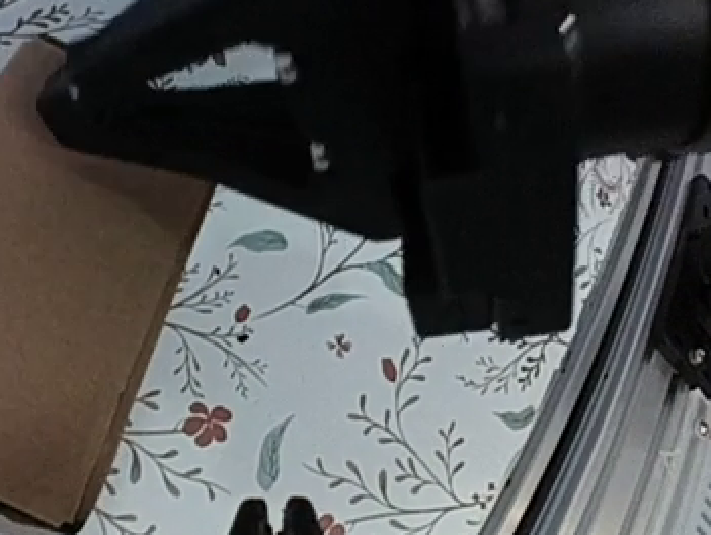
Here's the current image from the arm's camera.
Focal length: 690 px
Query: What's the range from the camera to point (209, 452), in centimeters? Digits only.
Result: 24.5
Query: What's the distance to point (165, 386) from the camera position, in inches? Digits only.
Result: 9.7
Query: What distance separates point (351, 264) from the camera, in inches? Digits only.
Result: 12.3
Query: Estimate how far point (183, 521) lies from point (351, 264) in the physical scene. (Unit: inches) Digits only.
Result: 5.4
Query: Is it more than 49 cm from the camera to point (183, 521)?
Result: nope
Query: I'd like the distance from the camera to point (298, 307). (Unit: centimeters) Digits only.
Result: 29.0
